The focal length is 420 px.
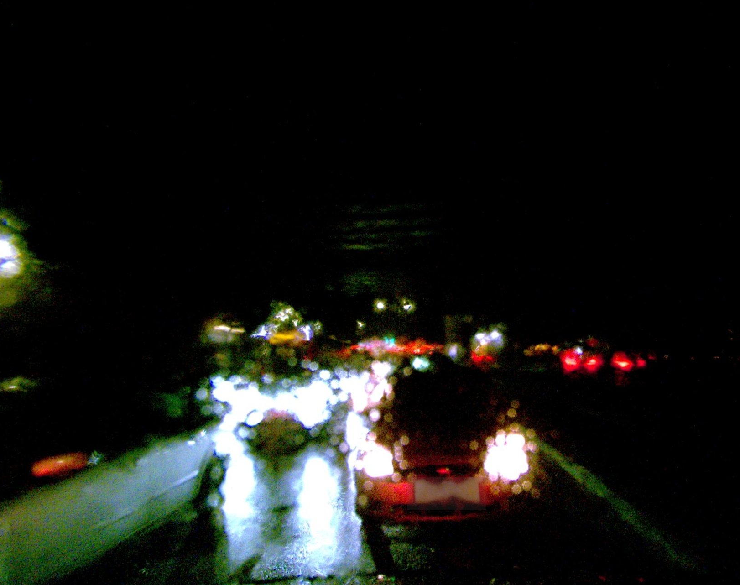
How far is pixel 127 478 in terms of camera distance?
11.0 ft

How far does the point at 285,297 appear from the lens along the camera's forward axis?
24.9 metres

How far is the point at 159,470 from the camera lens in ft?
12.2

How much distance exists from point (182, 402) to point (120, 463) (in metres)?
1.27

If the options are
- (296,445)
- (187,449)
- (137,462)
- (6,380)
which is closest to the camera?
(137,462)

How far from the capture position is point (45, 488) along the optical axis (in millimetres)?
2612

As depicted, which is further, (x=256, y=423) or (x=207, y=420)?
(x=256, y=423)

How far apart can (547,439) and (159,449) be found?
581cm

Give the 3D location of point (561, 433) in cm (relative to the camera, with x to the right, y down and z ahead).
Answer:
(357, 256, 700)

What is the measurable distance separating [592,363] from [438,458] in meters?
23.0

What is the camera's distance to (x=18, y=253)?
16.0 m

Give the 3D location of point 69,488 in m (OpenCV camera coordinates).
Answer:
(-1.76, 1.17, 2.67)

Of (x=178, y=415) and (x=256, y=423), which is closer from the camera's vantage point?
(x=178, y=415)

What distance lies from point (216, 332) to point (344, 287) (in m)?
7.77

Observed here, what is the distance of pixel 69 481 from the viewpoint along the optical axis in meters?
2.68

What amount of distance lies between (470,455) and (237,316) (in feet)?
82.0

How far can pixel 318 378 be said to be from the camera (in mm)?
10489

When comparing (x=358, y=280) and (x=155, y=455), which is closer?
(x=155, y=455)

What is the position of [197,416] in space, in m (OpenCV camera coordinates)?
(-1.82, 1.34, 4.73)

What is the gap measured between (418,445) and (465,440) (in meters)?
0.45

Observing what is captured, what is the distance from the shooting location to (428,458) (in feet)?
11.3

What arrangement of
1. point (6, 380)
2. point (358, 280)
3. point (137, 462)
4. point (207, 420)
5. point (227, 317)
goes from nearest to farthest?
point (137, 462) < point (207, 420) < point (6, 380) < point (358, 280) < point (227, 317)

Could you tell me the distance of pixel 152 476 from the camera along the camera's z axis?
3596 millimetres
